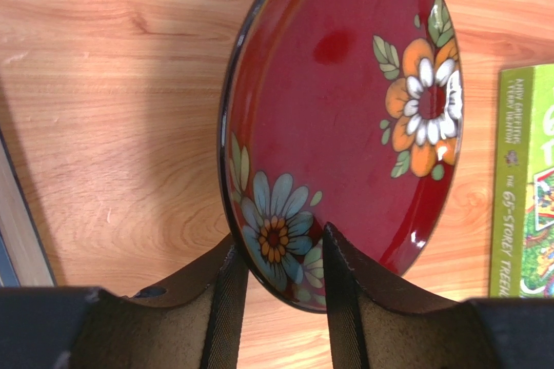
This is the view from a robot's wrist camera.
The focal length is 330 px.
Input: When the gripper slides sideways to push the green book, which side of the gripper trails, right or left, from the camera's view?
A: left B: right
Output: A
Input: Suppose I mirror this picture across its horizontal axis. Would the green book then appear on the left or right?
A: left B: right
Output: B
